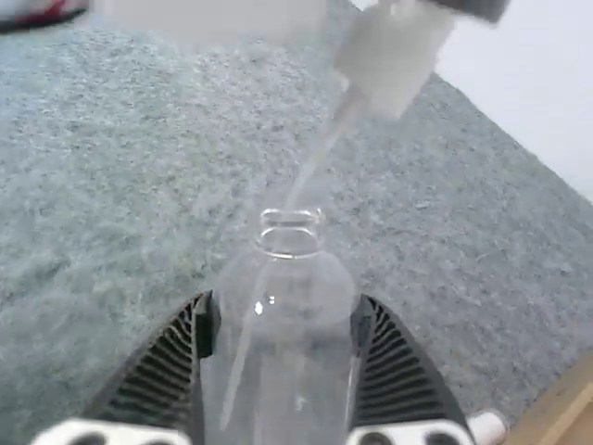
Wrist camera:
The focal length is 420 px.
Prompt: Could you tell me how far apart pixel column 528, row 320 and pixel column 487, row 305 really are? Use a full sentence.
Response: From pixel column 528, row 320 to pixel column 487, row 305 it is 3.2 centimetres.

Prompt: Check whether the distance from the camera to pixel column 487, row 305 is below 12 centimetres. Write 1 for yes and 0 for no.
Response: 0

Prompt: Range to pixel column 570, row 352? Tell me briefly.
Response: The camera depth at pixel column 570, row 352 is 29.4 centimetres.

